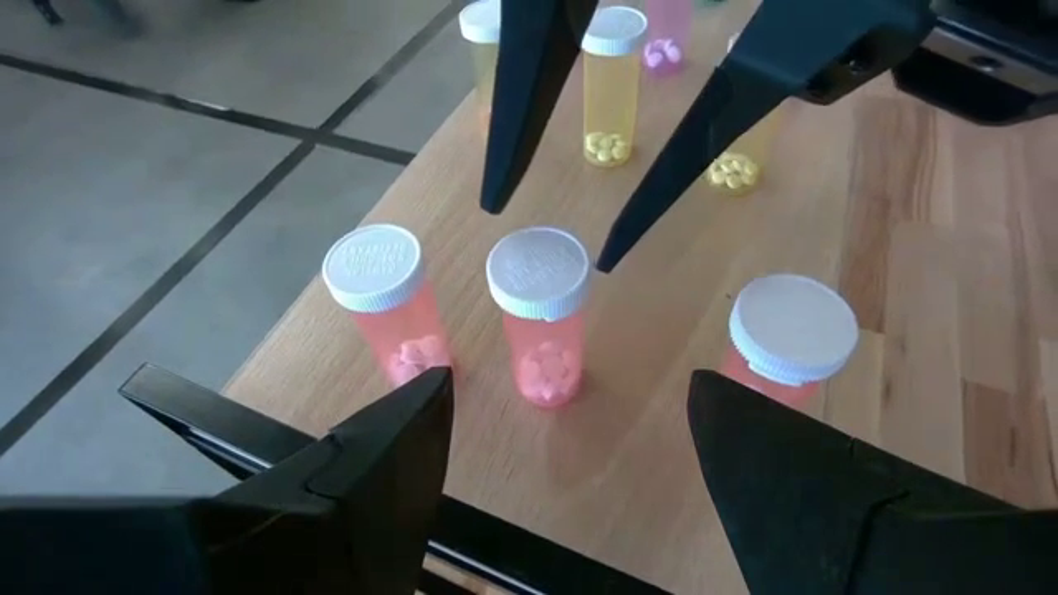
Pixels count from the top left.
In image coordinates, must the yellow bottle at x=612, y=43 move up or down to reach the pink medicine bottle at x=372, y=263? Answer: down
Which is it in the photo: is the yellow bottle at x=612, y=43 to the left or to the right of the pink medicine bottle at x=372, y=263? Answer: right
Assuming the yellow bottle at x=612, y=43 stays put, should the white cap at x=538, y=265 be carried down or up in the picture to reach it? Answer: up
